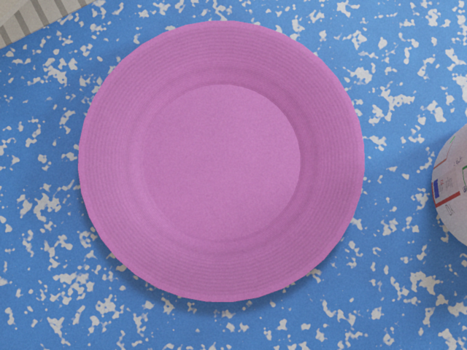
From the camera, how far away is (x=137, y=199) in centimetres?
44.7

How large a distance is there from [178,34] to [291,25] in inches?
2.69

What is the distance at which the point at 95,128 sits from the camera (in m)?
0.448

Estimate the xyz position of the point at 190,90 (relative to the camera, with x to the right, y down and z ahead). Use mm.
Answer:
(-25, -49, 461)

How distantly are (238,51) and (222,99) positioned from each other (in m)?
0.029

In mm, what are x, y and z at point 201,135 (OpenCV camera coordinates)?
(-18, -22, 457)

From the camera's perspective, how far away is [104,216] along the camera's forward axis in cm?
44.0

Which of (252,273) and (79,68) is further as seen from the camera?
(79,68)

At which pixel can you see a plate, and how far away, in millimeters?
(221, 161), 454 millimeters

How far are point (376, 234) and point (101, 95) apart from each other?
6.89 inches

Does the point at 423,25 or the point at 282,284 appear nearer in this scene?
the point at 282,284

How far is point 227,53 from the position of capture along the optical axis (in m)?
0.457

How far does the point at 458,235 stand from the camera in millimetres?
435

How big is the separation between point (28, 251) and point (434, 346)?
0.234m

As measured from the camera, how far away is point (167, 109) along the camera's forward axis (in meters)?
0.460

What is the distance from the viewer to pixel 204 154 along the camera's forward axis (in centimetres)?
45.5

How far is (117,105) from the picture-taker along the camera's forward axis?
45.2cm
